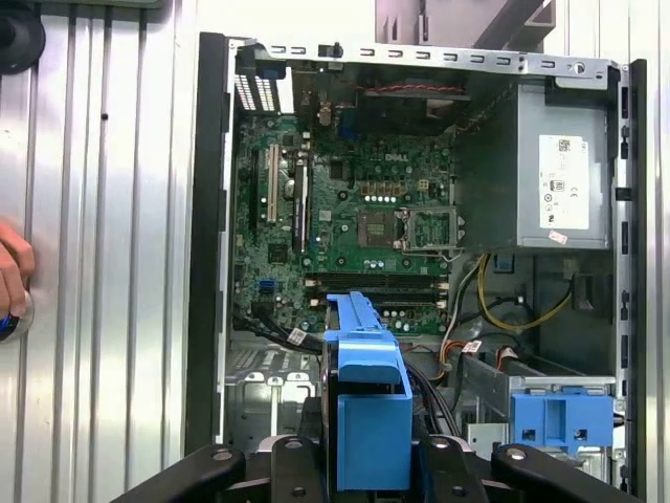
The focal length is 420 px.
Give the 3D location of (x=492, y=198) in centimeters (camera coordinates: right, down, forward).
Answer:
(14.9, -5.5, 38.7)

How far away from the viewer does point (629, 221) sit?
335 millimetres

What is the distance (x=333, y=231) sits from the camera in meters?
0.472

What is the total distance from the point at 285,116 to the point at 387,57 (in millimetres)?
181

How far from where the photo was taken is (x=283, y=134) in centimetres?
47.2

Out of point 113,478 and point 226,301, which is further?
point 113,478

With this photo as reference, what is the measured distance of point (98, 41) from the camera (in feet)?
1.585

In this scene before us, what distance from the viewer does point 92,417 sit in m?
0.465

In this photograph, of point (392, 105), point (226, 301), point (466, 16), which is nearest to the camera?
point (226, 301)

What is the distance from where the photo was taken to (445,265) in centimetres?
47.7

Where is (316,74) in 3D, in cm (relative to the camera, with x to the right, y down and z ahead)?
(-1.4, -15.7, 35.6)

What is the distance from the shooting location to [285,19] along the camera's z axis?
1.625 feet

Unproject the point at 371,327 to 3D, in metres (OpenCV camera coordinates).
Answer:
(0.013, 0.024, 0.144)

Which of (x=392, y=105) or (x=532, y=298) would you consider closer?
(x=392, y=105)

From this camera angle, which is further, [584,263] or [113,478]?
[113,478]

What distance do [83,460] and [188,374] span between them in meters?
0.277

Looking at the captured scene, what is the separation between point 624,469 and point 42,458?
1.898ft

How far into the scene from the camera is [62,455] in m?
0.461

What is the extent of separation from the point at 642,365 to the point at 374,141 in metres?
0.333

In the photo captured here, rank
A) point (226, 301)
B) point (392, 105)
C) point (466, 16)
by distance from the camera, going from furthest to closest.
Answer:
point (466, 16) → point (392, 105) → point (226, 301)

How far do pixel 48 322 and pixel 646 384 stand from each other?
591 millimetres

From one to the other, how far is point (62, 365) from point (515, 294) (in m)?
0.532

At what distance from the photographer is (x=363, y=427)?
11.6 centimetres
